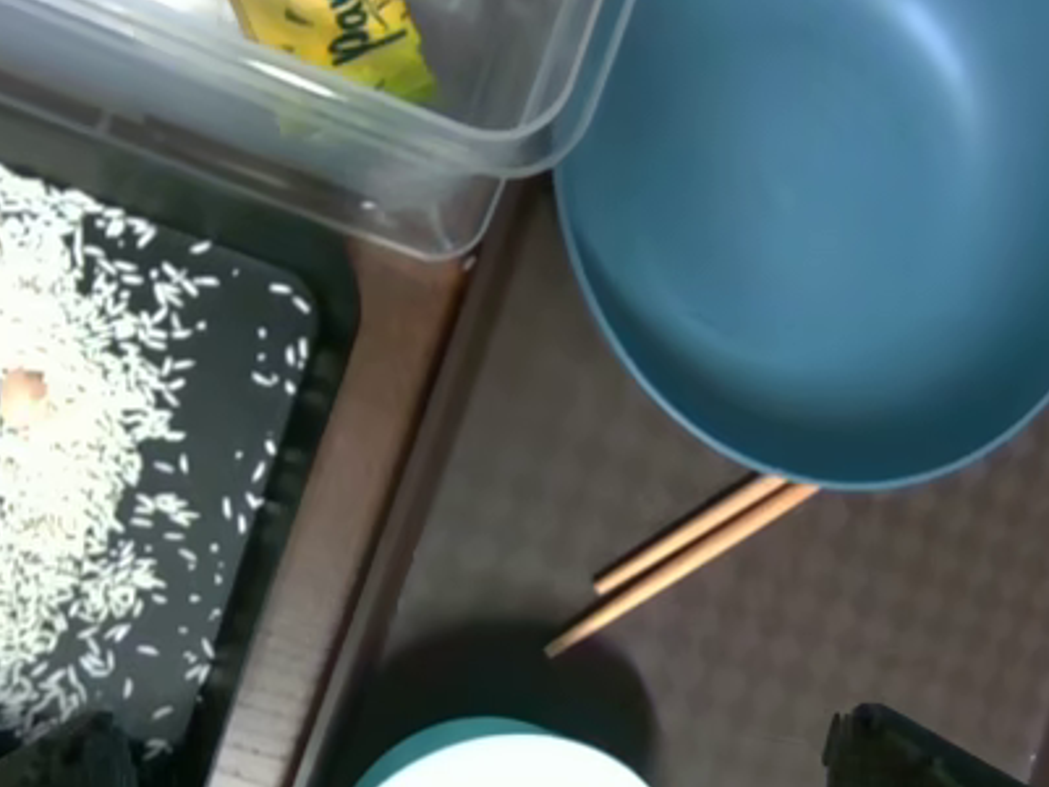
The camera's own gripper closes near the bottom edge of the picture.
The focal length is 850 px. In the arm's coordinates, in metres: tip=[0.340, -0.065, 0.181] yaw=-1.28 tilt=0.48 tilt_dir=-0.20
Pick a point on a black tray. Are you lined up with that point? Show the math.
Black tray: pixel (953, 597)
Where the gripper would land: (335, 533)
Error right in the image ~ 0.240 m
Error up in the image ~ -0.030 m
Image right, in the arm's axes = (cos(yaw), sin(yaw)) = (cos(-1.28), sin(-1.28)) = (0.287, -0.958)
Image up, in the arm's axes = (-sin(yaw), cos(yaw)) = (0.958, 0.287)
Move = error right * image right + error up * image up = 0.240 * (0.287, -0.958) + (-0.030) * (0.958, 0.287) = (0.040, -0.239) m
Target = tip + move = (0.340, -0.065) + (0.040, -0.239) = (0.380, -0.304) m
Length of the move = sqrt(0.040**2 + (-0.239)**2) = 0.242 m
Lined up (within 0.02 m)? 0.242 >= 0.02, so no
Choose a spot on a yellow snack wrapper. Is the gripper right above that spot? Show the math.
Yellow snack wrapper: pixel (338, 22)
Where the gripper would land: (335, 533)
Error right in the image ~ -0.002 m
Error up in the image ~ 0.150 m
Image right, in the arm's axes = (cos(yaw), sin(yaw)) = (cos(-1.28), sin(-1.28)) = (0.287, -0.958)
Image up, in the arm's axes = (-sin(yaw), cos(yaw)) = (0.958, 0.287)
Move = error right * image right + error up * image up = -0.002 * (0.287, -0.958) + 0.150 * (0.958, 0.287) = (0.143, 0.045) m
Target = tip + move = (0.340, -0.065) + (0.143, 0.045) = (0.483, -0.020) m
Length of the move = sqrt(0.143**2 + 0.045**2) = 0.150 m
Lined up (within 0.02 m)? 0.150 >= 0.02, so no
